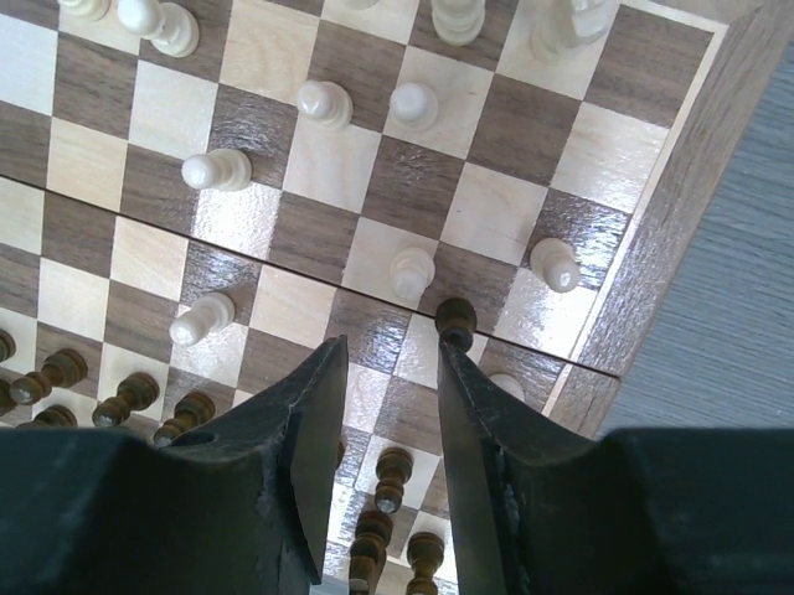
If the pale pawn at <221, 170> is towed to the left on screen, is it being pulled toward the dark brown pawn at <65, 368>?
Yes
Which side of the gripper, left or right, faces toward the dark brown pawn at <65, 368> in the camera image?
Left
